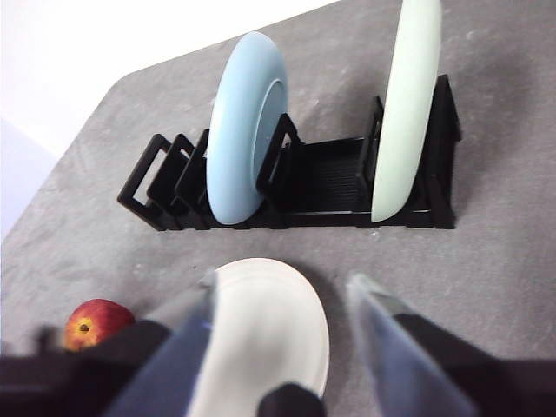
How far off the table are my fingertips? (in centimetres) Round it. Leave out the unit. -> 22
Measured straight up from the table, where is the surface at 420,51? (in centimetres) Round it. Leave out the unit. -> 17
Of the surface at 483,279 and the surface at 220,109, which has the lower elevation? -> surface at 483,279
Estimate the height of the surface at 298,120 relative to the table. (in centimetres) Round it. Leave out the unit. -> 0
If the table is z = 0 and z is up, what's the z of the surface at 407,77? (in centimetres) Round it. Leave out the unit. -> 17
